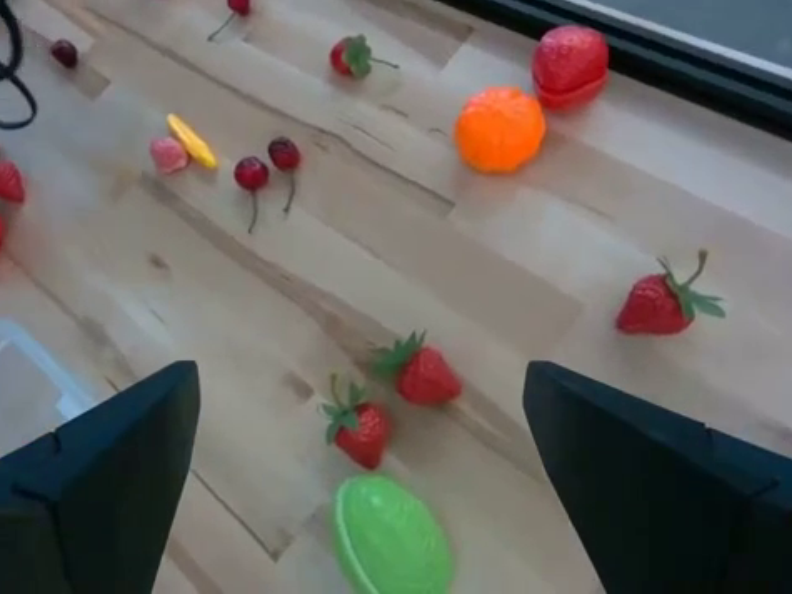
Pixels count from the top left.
> would the orange be more than 90 mm across
True or false?
False.
> Which one is farther, camera-wise: the red fruit at 664,302 or the orange?
The orange.
> Report the point-to-point distance between the red fruit at 664,302 and the orange at 501,125. Answer in mm. No need to be exact.
129 mm.
